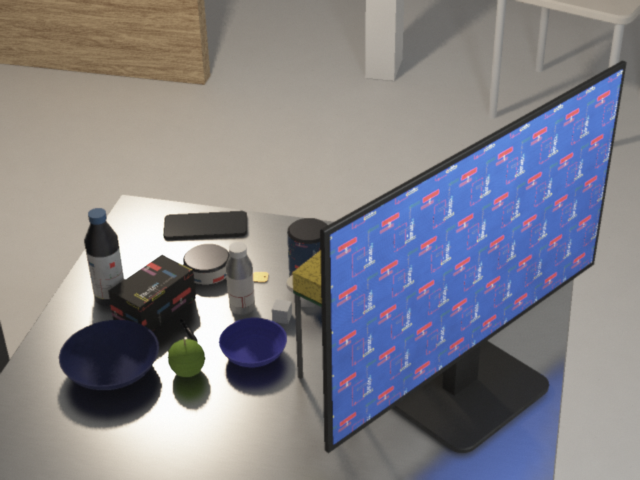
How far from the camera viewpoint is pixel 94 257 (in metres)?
1.895

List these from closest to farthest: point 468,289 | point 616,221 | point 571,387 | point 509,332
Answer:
point 468,289
point 509,332
point 571,387
point 616,221

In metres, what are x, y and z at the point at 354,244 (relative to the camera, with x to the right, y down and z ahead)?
(0.042, 0.005, 1.374)

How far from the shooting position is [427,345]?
5.263ft

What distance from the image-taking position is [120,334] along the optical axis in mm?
1866

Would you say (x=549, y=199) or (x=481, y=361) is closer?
(x=549, y=199)

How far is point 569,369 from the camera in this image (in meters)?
2.768

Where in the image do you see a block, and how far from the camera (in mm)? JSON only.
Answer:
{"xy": [282, 311], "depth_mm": 1894}

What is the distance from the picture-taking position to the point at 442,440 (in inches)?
66.01

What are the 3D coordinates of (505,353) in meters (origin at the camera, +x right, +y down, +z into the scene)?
(0.300, 0.184, 1.826)

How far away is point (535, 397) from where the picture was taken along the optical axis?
68.68 inches

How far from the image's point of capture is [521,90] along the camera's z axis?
389.6 centimetres

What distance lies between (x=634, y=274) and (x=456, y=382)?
4.864ft

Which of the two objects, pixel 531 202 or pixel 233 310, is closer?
pixel 531 202

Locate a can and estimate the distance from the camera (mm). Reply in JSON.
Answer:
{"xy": [207, 263], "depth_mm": 1990}

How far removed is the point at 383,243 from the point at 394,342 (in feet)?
0.601

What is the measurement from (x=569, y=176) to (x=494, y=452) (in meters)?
0.424

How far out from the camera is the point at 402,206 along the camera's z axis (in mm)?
1411

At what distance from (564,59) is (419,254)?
9.114ft
